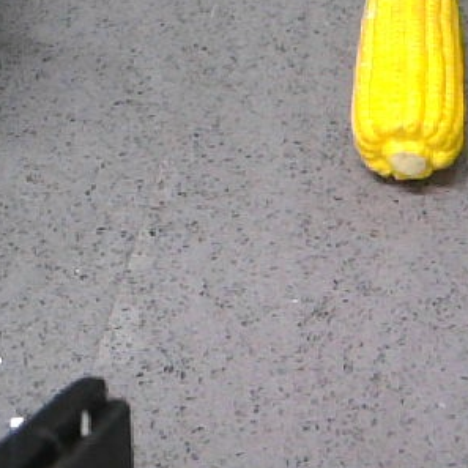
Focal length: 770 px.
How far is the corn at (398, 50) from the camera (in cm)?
36.3
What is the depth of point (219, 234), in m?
0.342
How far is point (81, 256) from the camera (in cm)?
33.2
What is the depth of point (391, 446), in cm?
28.5
